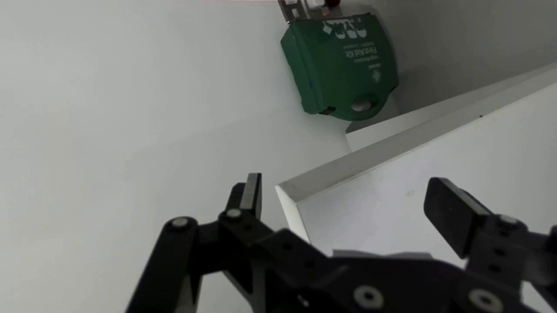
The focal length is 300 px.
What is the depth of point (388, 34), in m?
1.02
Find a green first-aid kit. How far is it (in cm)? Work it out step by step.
Location: (337, 49)
Opposite edges: (335, 18), (344, 119)
Span in pixels = √((344 − 335)² + (119 − 18)²) = 101 px
Physical span ≈ 30.1 cm
Distance from the camera = focal length × physical span ÷ span in pixels = 300 × 30.1 ÷ 101 = 89.4 cm
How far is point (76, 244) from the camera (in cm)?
61.1
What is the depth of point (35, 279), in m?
0.58
